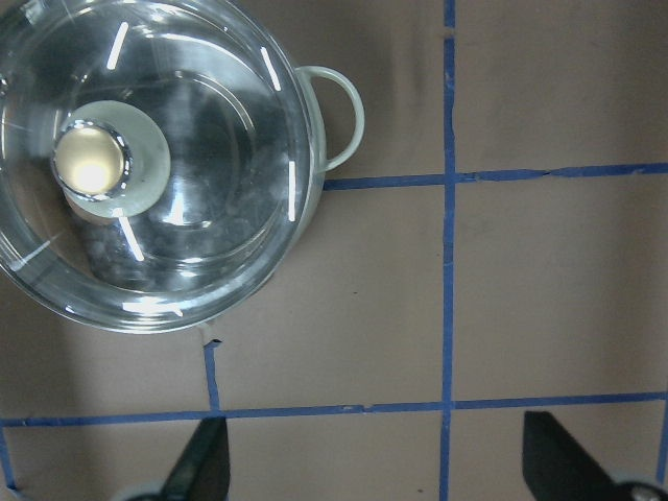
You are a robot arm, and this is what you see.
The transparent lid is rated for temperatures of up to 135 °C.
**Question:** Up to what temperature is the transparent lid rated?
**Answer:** The transparent lid is rated for up to 135 °C.

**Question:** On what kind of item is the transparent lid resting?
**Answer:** On a pot

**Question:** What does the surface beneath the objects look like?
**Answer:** Beige-brown with blue lines in a grid

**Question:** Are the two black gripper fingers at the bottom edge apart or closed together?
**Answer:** Apart

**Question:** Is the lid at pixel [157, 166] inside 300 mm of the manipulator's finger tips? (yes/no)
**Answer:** yes

